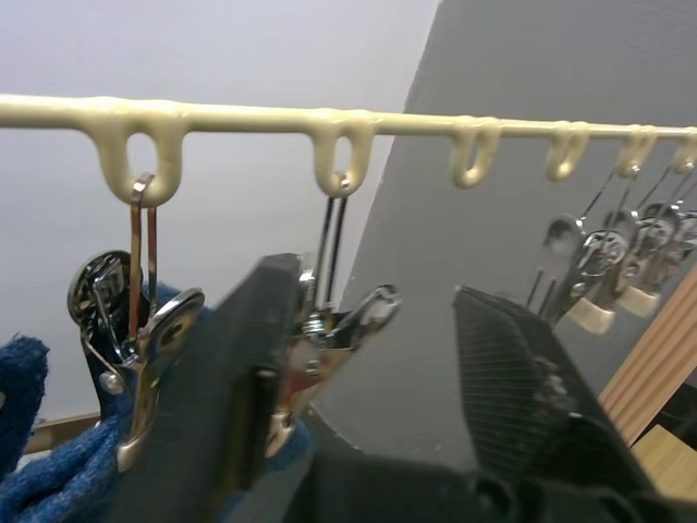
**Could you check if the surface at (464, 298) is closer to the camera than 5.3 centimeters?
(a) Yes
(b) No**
b

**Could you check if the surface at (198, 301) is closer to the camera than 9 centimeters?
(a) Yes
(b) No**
b

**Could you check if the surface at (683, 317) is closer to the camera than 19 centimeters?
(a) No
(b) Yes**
a

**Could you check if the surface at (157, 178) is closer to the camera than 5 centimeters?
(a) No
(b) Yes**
a

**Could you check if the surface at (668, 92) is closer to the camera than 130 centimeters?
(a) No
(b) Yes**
b

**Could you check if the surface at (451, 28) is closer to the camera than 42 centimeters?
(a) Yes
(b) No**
b

